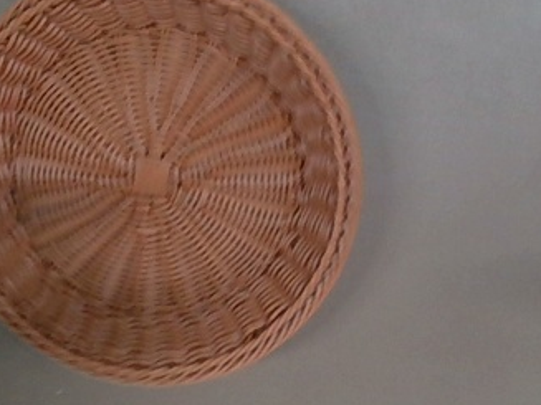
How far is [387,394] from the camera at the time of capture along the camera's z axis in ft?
1.72

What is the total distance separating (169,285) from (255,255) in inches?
2.78

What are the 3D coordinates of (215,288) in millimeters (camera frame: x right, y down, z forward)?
(-42, 66, 490)

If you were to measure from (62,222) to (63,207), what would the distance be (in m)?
0.01

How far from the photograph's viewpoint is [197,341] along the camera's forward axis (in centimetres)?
47.4

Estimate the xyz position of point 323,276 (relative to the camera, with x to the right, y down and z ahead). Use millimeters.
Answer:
(36, 51, 447)

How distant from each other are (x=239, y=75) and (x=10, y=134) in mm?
173

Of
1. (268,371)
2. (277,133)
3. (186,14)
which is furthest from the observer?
(268,371)

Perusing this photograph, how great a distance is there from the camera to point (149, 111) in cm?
46.6

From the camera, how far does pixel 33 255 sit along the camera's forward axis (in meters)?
0.48

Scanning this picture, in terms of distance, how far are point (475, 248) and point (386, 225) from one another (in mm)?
72

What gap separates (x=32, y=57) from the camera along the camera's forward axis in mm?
438

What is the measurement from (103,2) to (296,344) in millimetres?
295

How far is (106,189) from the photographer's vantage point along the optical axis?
0.47 meters

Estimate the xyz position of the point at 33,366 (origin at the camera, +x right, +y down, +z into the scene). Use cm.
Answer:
(-19.4, 13.4, 51.2)

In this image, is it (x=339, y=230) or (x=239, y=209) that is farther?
(x=239, y=209)

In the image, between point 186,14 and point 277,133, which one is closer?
point 186,14

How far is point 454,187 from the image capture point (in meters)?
0.49

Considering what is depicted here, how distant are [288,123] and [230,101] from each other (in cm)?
4.5

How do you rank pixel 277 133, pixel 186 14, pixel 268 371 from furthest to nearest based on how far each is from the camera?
pixel 268 371
pixel 277 133
pixel 186 14

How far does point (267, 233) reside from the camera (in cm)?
48.4

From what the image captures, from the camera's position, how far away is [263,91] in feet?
1.52
